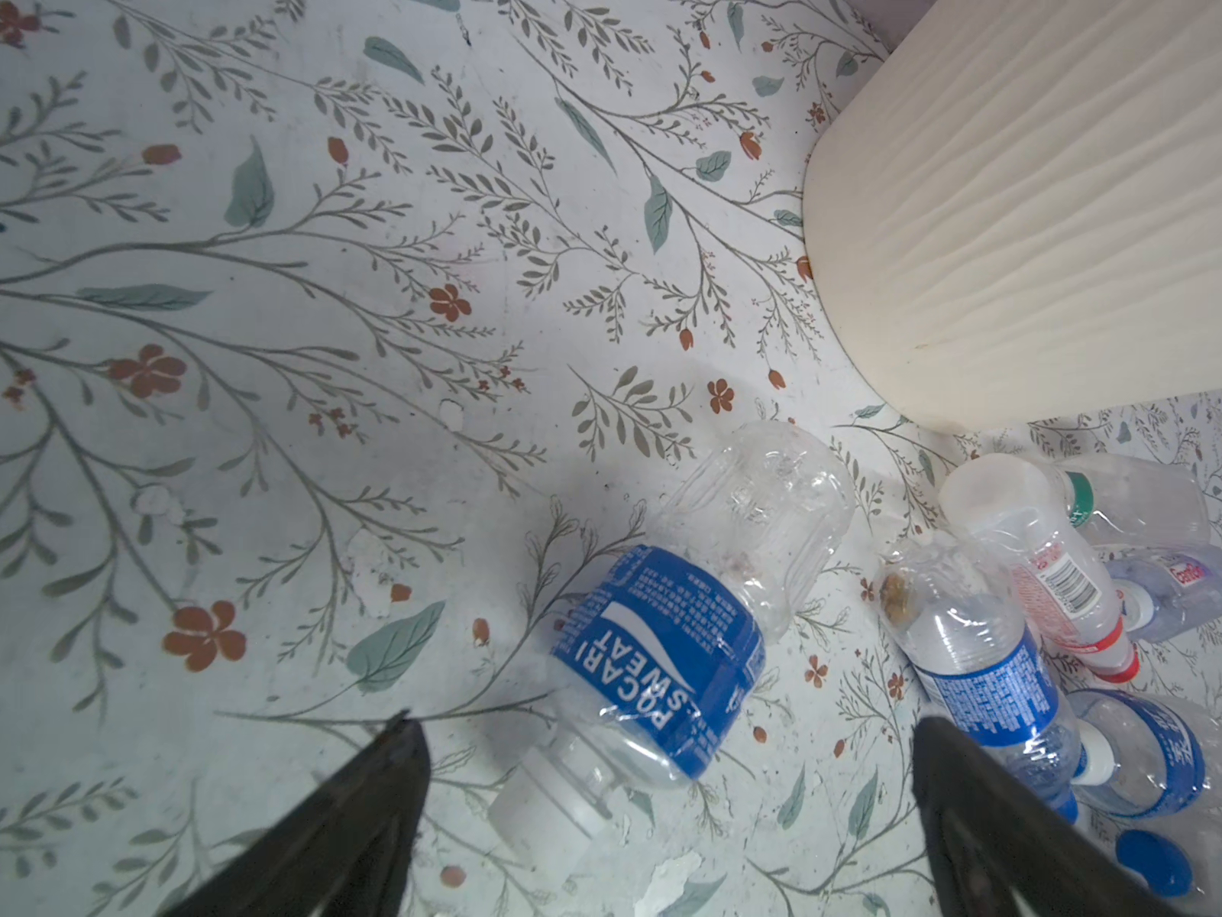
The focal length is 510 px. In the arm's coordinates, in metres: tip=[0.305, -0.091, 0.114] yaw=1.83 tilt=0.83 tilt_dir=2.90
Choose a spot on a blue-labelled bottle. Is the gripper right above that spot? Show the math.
Blue-labelled bottle: at (661, 651)
Going straight down, the gripper lands at: (563, 688)
Offset right in the picture ≈ 0.024 m
Offset up in the picture ≈ 0.010 m
Picture right, in the arm's axes = (cos(yaw), sin(yaw)) = (cos(1.83), sin(1.83)) = (-0.256, 0.967)
Picture up, in the arm's axes = (-sin(yaw), cos(yaw)) = (-0.967, -0.256)
Move = offset right × picture right + offset up × picture up = 0.024 × (-0.256, 0.967) + 0.010 × (-0.967, -0.256) = (-0.016, 0.021) m
Target = tip + move = (0.305, -0.091) + (-0.016, 0.021) = (0.289, -0.070) m
Length of the move = √((-0.016)² + 0.021²) = 0.026 m
Lined up (within 0.02 m)? 0.026 ≥ 0.02, so no
